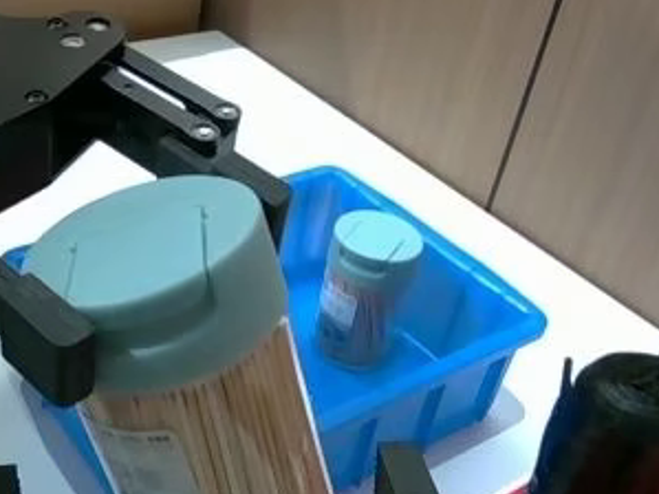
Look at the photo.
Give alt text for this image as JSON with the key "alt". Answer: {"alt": "Robot gripper holding a lidded container of thin sticks beside a plastic bin on a white table"}
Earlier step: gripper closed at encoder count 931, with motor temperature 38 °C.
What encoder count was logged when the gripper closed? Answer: 931
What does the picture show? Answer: A black gripper holds a teal-lidded container of thin wooden sticks near a blue bin with a similar container inside, on a white surface.
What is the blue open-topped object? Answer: A plastic bin
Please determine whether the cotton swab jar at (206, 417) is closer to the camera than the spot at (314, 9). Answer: yes
